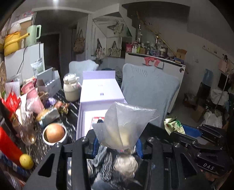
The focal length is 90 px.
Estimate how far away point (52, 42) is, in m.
2.320
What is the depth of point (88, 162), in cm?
17.9
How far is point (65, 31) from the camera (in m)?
2.251
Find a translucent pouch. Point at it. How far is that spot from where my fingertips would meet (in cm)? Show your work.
Where the fingertips would meet: at (116, 122), depth ≈ 13.1 cm
Translucent pouch: at (124, 125), depth ≈ 8.2 cm
Forward = object depth − fingertip depth = 8.2 − 13.1 = -4.9 cm
Right of the fingertips ≈ 0.7 cm
Down from the fingertips ≈ -1.0 cm
Straight-line distance = √(forward² + right² + down²) = √((-4.9)² + 0.7² + (-1.0)²) = 5.0 cm
